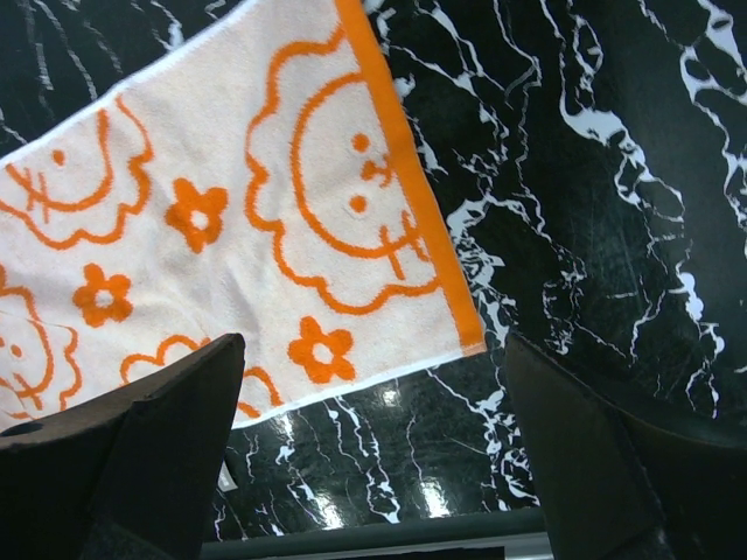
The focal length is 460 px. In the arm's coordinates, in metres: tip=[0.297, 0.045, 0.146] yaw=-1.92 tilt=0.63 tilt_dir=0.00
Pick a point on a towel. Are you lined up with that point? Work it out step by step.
Towel: pixel (239, 191)
Where the gripper would land if it went straight down: (429, 256)
Offset right in the picture ≈ -0.119 m
Offset up in the picture ≈ 0.037 m
Picture right, in the arm's axes = (cos(yaw), sin(yaw)) = (cos(-1.92), sin(-1.92)) = (-0.342, -0.940)
Picture up, in the arm's axes = (-sin(yaw), cos(yaw)) = (0.940, -0.342)
Move = offset right × picture right + offset up × picture up = -0.119 × (-0.342, -0.940) + 0.037 × (0.940, -0.342) = (0.075, 0.099) m
Target = tip + move = (0.297, 0.045) + (0.075, 0.099) = (0.372, 0.144) m
Distance to move = √(0.075² + 0.099²) = 0.124 m
Lined up (within 0.02 m)? 0.124 ≥ 0.02, so no
